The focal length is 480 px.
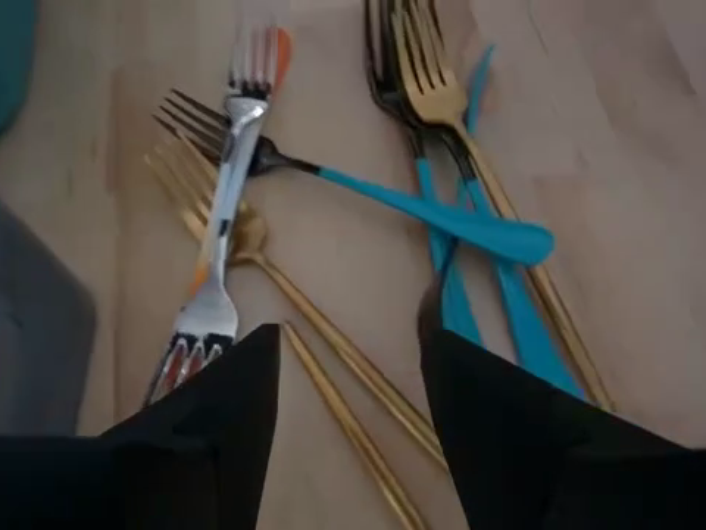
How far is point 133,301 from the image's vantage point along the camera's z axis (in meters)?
0.188

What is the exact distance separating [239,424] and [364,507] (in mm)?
120

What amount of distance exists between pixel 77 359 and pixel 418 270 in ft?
0.452

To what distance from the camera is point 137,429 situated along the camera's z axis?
0.192 ft

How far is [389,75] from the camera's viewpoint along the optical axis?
0.732ft

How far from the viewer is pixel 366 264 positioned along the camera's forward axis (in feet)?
0.657

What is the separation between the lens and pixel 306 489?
167 mm

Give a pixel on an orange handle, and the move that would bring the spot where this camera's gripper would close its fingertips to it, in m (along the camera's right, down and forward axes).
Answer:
(283, 56), offset (-0.037, -0.125, 0.127)

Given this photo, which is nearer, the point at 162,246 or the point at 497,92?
the point at 162,246

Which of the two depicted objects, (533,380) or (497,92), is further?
(497,92)

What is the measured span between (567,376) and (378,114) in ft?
0.457

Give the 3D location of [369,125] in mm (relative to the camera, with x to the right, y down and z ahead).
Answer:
(7, -65, 225)

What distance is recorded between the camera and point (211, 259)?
0.192 metres

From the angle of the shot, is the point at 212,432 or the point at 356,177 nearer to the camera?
the point at 212,432

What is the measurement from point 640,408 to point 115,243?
21.9 centimetres

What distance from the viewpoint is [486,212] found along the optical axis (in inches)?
7.77

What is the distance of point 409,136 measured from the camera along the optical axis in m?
0.220

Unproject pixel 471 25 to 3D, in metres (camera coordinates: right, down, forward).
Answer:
(0.060, -0.123, 0.250)
